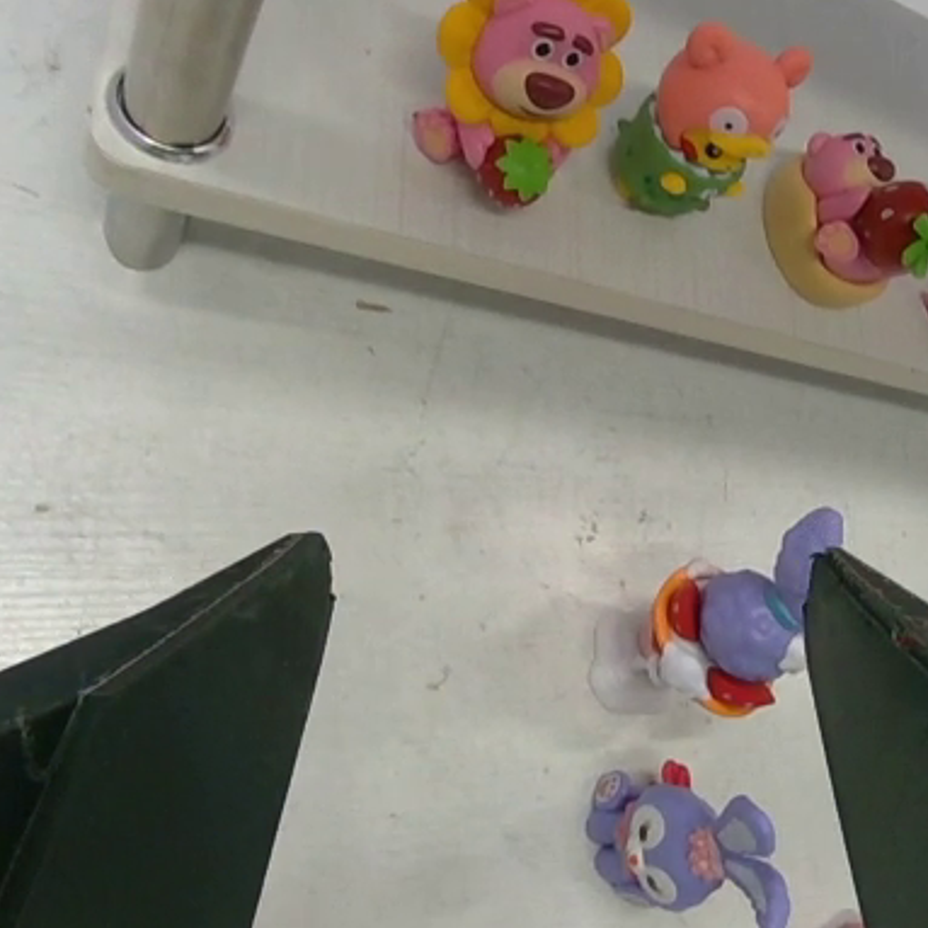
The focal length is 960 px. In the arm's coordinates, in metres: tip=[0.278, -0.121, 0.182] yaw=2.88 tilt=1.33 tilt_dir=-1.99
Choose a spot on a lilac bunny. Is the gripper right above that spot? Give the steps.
Lilac bunny: at (667, 854)
Going straight down, the gripper lands at: (291, 697)
Error right in the picture ≈ 0.103 m
Error up in the picture ≈ -0.042 m
Picture right, in the arm's axes = (cos(yaw), sin(yaw)) = (cos(2.88), sin(2.88)) = (-0.966, 0.259)
Picture up, in the arm's axes = (-sin(yaw), cos(yaw)) = (-0.259, -0.966)
Move = error right × picture right + error up × picture up = 0.103 × (-0.966, 0.259) + (-0.042) × (-0.259, -0.966) = (-0.089, 0.067) m
Goal = tip + move = (0.278, -0.121) + (-0.089, 0.067) = (0.189, -0.054) m
Length of the move = √((-0.089)² + 0.067²) = 0.111 m
Lined up (within 0.02 m)? 0.111 ≥ 0.02, so no
